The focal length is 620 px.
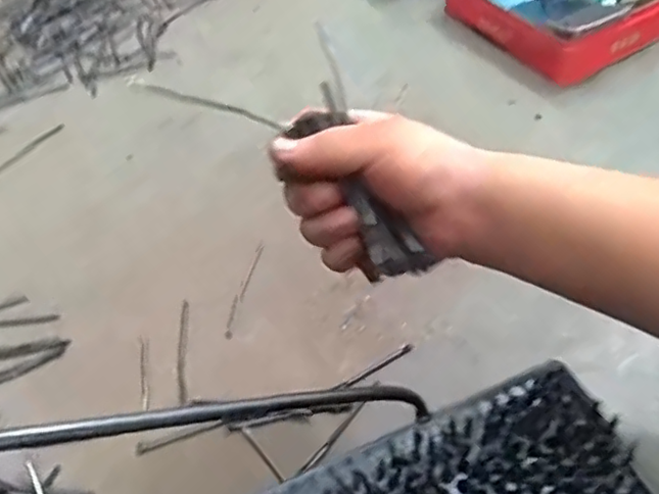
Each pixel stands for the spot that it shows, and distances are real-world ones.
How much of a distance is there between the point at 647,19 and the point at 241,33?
0.515 meters

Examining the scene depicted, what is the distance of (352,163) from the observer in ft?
1.053

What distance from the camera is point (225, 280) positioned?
565 millimetres

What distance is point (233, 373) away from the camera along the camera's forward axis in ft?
1.691

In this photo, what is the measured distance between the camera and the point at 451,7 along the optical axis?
78.6cm

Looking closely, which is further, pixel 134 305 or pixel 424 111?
pixel 424 111

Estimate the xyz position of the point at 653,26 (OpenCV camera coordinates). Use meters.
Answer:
(0.394, -0.269, 0.705)

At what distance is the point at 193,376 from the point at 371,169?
0.273 meters

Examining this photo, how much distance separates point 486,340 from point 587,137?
29.6 cm

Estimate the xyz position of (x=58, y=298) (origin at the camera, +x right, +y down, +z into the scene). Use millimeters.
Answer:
(-246, 45, 605)

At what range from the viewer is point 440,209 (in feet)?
1.065

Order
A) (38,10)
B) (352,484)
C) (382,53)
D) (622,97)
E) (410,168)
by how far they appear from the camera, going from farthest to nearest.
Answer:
(38,10) > (382,53) > (622,97) > (352,484) > (410,168)

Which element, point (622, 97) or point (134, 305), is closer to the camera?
point (134, 305)

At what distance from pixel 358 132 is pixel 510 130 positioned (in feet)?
1.270

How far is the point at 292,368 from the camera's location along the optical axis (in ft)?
1.681

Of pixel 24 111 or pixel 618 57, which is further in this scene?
pixel 24 111

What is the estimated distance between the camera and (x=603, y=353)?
19.03 inches

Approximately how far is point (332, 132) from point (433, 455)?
0.199 metres

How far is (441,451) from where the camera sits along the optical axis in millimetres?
375

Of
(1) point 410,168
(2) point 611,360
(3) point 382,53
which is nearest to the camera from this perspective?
(1) point 410,168

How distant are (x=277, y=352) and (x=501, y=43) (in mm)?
473

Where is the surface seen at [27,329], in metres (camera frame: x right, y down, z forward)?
(-0.261, 0.069, 0.581)

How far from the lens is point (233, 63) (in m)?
0.793
